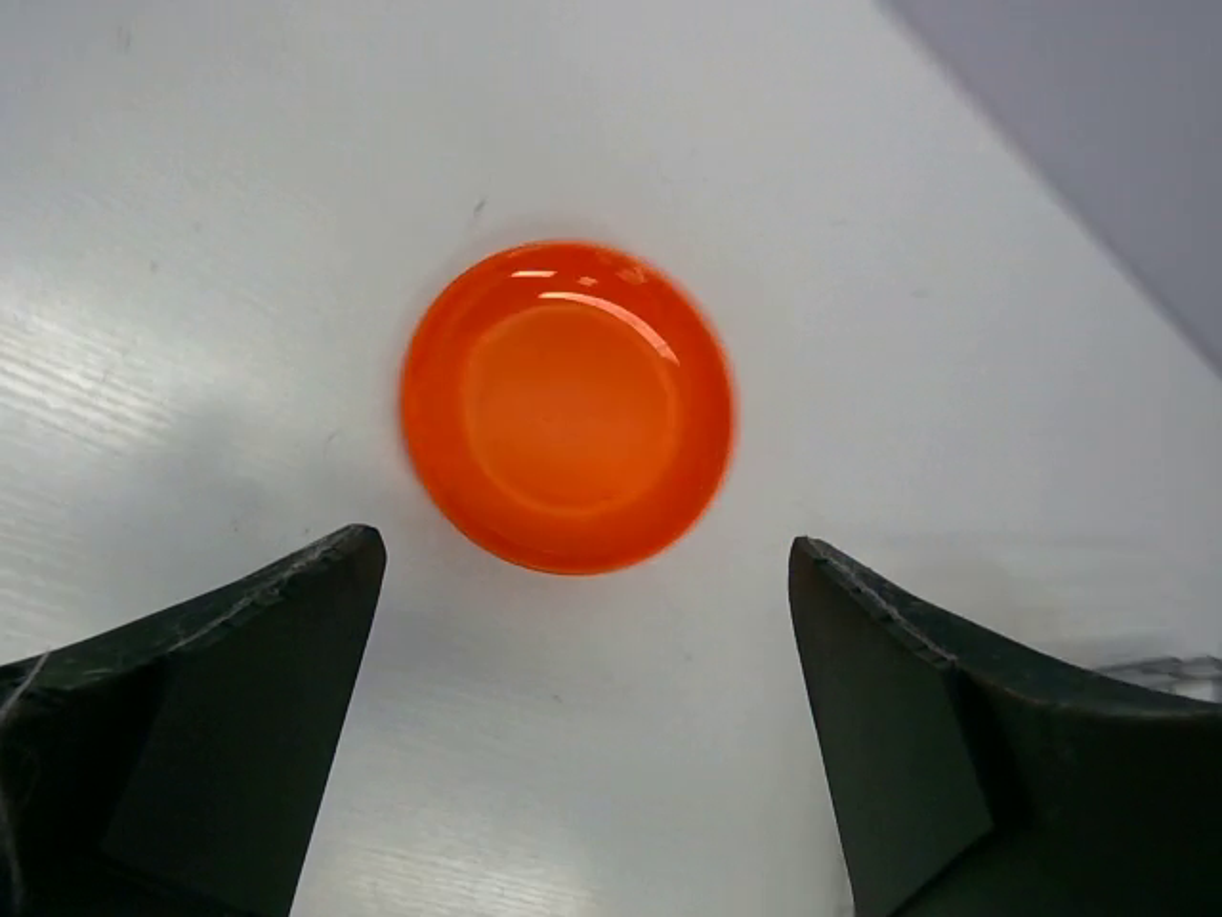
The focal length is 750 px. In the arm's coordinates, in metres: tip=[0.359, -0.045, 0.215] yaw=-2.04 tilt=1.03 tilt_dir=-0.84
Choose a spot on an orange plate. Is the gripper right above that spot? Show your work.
Orange plate: at (566, 396)
Spot straight below the gripper: (358, 520)
Error right in the picture ≈ 0.095 m
Error up in the picture ≈ 0.058 m
Picture right, in the arm's axes = (cos(yaw), sin(yaw)) = (cos(-2.04), sin(-2.04)) = (-0.452, -0.892)
Picture up, in the arm's axes = (-sin(yaw), cos(yaw)) = (0.892, -0.452)
Move = error right × picture right + error up × picture up = 0.095 × (-0.452, -0.892) + 0.058 × (0.892, -0.452) = (0.009, -0.111) m
New position = tip + move = (0.359, -0.045) + (0.009, -0.111) = (0.368, -0.156) m
Length of the move = √(0.009² + (-0.111)²) = 0.111 m
Lined up (within 0.02 m)? 0.111 ≥ 0.02, so no
